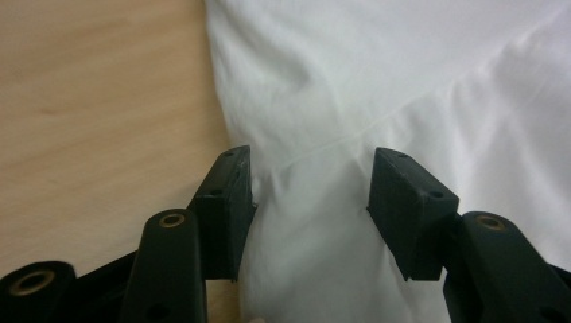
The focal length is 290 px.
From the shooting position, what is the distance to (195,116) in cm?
14.8

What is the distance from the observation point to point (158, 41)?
172mm

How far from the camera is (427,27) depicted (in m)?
0.189

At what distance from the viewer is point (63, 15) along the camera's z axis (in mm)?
177

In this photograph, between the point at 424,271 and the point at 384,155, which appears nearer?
the point at 424,271

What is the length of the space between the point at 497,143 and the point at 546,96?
5.4cm

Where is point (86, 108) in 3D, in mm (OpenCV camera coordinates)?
(-99, -27, 146)

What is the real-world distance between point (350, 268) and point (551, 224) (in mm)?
95

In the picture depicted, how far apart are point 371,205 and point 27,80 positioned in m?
0.182

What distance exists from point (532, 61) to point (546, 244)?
0.134m

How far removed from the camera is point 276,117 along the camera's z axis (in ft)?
0.468

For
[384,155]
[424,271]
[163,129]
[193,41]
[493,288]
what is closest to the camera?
[493,288]

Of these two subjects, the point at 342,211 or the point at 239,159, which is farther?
the point at 342,211

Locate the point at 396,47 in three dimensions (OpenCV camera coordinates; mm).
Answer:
(69, -70, 178)

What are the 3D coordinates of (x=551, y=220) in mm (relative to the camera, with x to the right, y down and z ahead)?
(117, 26, 126)

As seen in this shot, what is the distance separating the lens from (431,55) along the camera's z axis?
18.0 centimetres

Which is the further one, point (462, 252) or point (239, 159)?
point (239, 159)

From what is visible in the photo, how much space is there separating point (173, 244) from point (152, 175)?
0.253 ft

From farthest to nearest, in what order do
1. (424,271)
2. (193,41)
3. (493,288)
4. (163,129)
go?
(193,41) → (163,129) → (424,271) → (493,288)

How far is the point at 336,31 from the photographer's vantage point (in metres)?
0.175

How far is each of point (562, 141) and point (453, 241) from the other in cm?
14.7

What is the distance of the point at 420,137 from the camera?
0.493ft

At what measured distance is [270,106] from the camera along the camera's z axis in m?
0.147
